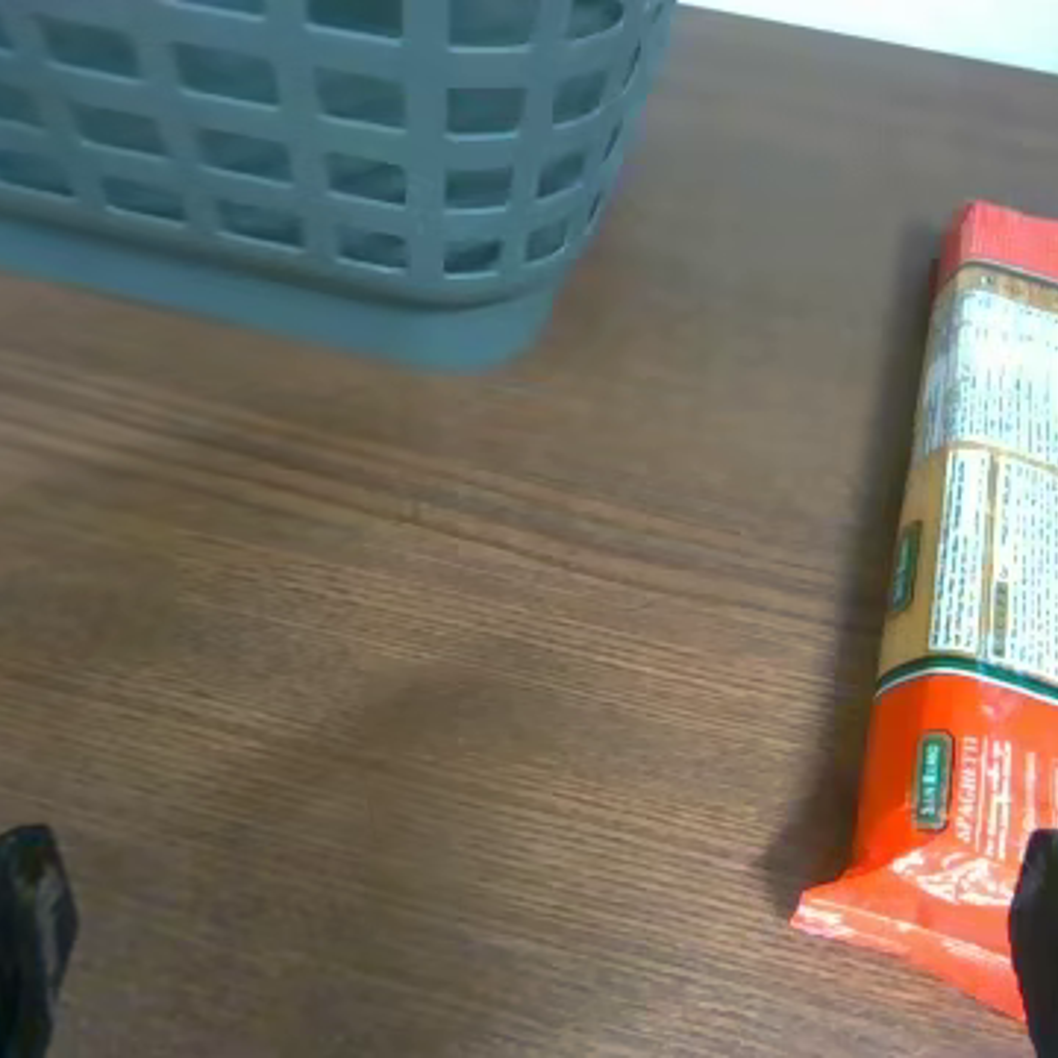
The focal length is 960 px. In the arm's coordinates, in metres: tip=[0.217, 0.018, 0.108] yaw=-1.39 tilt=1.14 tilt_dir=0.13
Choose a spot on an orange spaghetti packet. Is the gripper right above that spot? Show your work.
Orange spaghetti packet: at (1053, 718)
Spot straight below the gripper: below the picture
Gap right in the picture ~ 0.124 m
Gap up in the picture ~ 0.073 m
Picture right, in the arm's axes = (cos(yaw), sin(yaw)) = (cos(-1.39), sin(-1.39)) = (0.180, -0.984)
Picture up, in the arm's axes = (-sin(yaw), cos(yaw)) = (0.984, 0.180)
Move = gap right * picture right + gap up * picture up = 0.124 * (0.180, -0.984) + 0.073 * (0.984, 0.180) = (0.094, -0.109) m
Target = tip + move = (0.217, 0.018) + (0.094, -0.109) = (0.311, -0.091) m
Distance to move = sqrt(0.094**2 + (-0.109)**2) = 0.144 m
Lined up (within 0.02 m)? 0.144 >= 0.02, so no
